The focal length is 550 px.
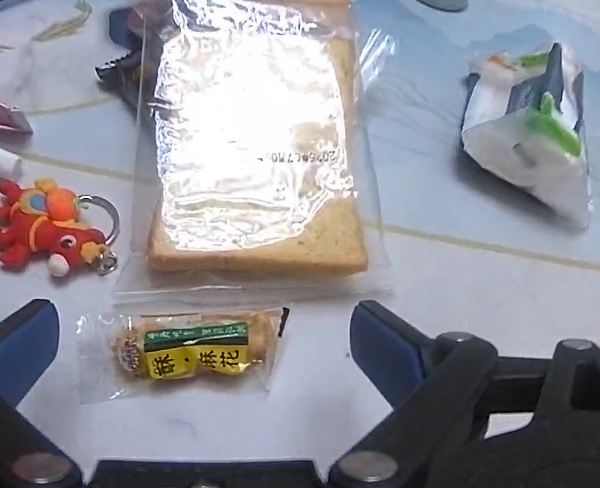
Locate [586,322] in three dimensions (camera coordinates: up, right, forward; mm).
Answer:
(-40, 137, 238)

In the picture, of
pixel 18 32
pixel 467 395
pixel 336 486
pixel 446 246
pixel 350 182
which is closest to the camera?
pixel 336 486

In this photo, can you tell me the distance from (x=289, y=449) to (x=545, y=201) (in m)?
0.171

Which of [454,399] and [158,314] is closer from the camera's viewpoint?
[454,399]

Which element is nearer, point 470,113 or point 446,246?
point 446,246

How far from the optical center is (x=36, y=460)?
56mm

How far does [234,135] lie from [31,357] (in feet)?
0.400

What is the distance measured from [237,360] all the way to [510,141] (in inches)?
6.39

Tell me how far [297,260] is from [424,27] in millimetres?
237

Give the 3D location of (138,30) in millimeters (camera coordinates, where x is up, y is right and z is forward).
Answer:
(116, -87, 279)

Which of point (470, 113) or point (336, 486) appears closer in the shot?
point (336, 486)

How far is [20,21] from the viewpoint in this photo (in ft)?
0.955

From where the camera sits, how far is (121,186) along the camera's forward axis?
233 mm

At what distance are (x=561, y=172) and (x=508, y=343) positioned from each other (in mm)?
84

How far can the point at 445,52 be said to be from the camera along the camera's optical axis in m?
0.344

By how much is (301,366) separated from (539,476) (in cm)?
14.8

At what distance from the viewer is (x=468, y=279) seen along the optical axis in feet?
0.785

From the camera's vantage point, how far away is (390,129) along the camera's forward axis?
0.940 feet

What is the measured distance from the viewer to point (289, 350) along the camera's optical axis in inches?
8.05

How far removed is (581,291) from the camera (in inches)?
9.76

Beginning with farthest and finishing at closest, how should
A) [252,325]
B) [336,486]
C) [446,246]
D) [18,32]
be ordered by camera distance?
[18,32], [446,246], [252,325], [336,486]

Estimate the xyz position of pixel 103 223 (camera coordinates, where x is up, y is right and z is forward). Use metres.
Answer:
(0.008, -0.081, 0.220)

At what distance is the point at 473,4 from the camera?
1.304ft
